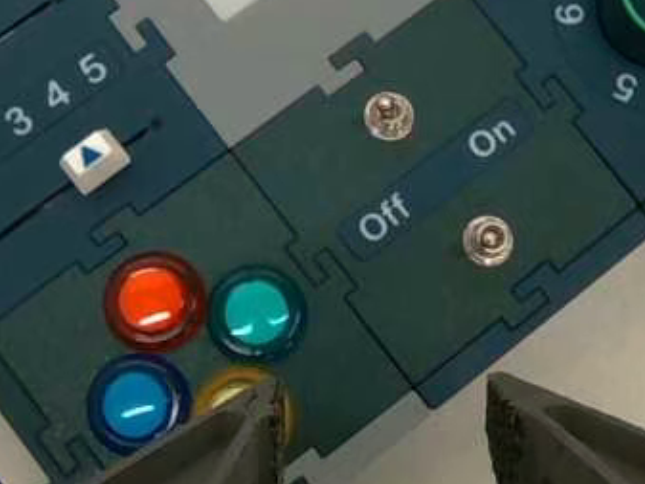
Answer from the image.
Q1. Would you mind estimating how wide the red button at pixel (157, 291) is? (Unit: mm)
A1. 31

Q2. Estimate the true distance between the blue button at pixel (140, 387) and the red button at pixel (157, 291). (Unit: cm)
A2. 3.1

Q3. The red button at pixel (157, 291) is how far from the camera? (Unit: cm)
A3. 26.5

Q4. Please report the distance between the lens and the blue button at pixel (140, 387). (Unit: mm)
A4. 261

